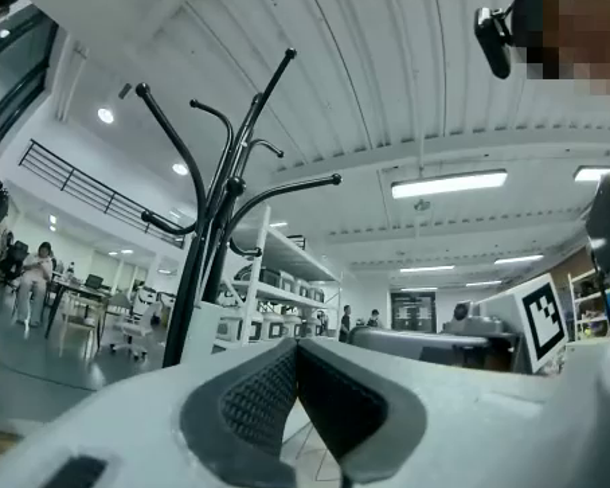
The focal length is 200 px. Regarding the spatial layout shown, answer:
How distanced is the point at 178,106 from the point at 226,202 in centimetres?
214.5

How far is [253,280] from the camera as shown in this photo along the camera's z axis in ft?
4.07

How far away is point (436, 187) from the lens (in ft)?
5.79

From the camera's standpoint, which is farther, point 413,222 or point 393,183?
point 413,222

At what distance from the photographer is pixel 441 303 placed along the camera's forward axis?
406.3cm

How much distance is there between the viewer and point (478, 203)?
8.005 feet

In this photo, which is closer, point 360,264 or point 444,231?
point 444,231

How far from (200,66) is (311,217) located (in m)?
2.54

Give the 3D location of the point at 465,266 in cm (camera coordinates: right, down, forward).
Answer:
(341.5, 49.2, 369.6)

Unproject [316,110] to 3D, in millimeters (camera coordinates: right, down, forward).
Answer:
(108, -1173, 1596)

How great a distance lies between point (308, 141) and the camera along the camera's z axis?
1.94 meters

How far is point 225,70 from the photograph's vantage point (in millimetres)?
1240

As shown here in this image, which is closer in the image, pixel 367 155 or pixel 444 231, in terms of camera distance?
pixel 367 155

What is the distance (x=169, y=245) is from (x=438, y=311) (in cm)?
743.5

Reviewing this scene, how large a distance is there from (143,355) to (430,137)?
4.57m

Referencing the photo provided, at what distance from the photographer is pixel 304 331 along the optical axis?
2287mm

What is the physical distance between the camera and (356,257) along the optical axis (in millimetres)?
4232
